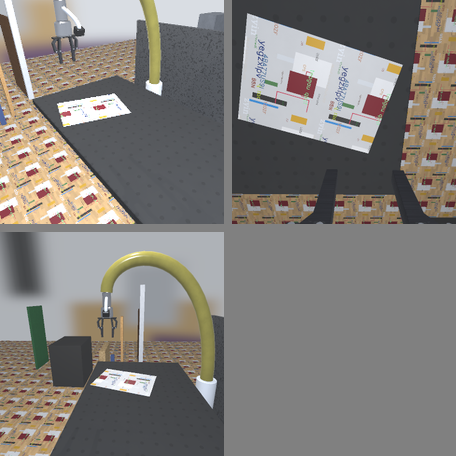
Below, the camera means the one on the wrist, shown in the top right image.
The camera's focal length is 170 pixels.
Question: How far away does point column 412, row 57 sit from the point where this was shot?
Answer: Approximately 31.8 cm.

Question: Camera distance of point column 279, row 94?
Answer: Approximately 35.9 cm.

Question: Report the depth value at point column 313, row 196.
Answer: Approximately 167.5 cm.

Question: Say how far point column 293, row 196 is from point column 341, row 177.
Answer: Approximately 150.2 cm.

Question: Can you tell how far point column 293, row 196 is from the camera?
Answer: Approximately 168.5 cm.

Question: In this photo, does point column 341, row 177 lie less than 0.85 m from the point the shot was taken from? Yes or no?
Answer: Yes.

